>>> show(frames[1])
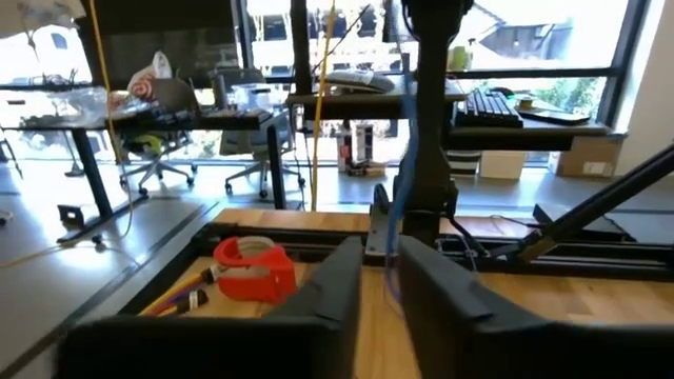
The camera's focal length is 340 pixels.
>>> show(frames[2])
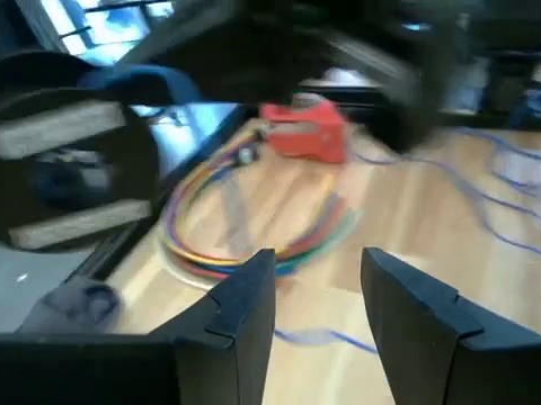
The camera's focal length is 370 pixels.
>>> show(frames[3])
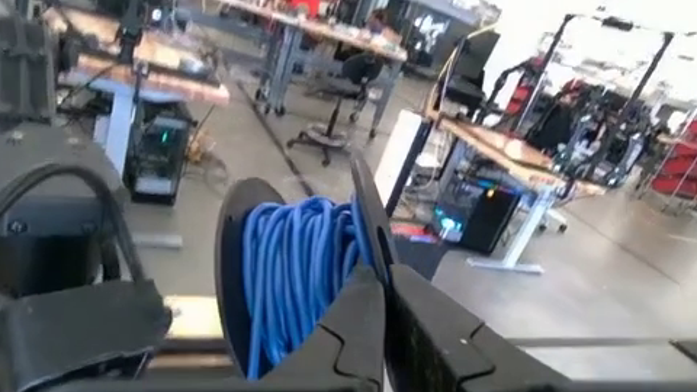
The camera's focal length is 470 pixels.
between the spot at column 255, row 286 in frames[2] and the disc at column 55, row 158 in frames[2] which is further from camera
the disc at column 55, row 158 in frames[2]
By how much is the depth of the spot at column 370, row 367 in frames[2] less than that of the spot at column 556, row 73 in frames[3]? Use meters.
3.48 meters
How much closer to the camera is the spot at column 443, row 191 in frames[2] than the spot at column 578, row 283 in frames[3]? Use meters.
3.20 meters
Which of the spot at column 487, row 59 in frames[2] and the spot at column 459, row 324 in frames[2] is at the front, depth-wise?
the spot at column 459, row 324 in frames[2]
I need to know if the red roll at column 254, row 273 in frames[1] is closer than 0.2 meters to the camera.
no
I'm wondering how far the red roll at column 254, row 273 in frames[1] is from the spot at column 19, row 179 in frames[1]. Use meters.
4.77 meters
